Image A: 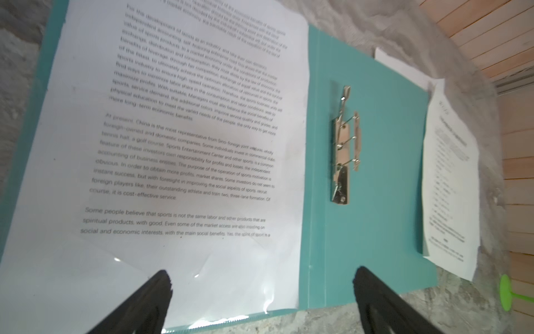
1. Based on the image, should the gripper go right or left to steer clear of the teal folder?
Left
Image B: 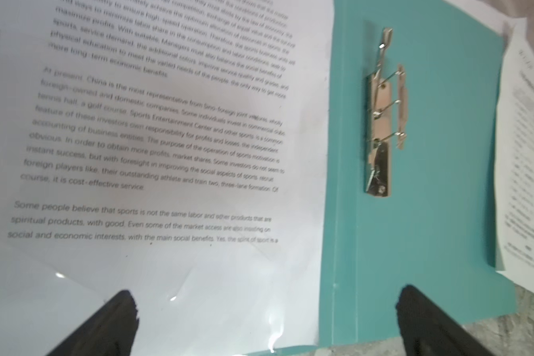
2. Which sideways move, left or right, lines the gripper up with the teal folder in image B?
Right
